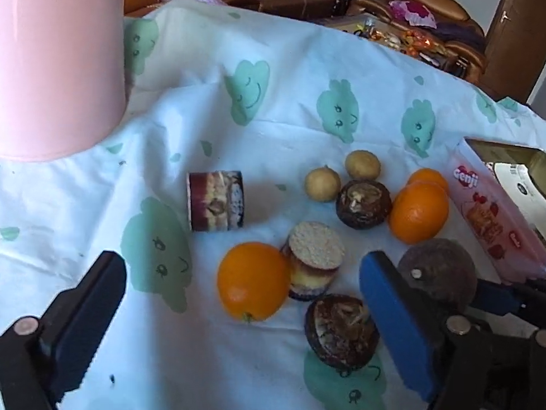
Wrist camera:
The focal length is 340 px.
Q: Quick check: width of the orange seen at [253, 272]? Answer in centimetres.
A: 3.4cm
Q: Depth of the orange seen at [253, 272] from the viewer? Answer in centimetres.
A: 14.9cm
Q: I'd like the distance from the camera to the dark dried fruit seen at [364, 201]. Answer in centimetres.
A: 21.1cm
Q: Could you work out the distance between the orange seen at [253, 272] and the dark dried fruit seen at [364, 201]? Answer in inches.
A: 3.9in
